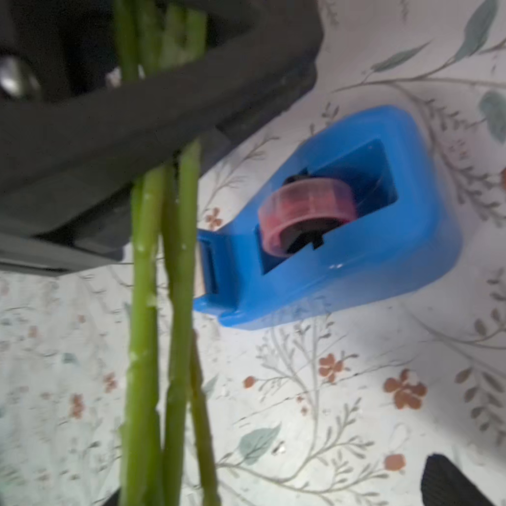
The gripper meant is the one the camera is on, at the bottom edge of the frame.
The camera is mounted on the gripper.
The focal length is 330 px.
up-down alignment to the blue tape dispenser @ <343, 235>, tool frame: 5.2 centimetres up.
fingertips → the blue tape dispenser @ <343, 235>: 7.1 centimetres.
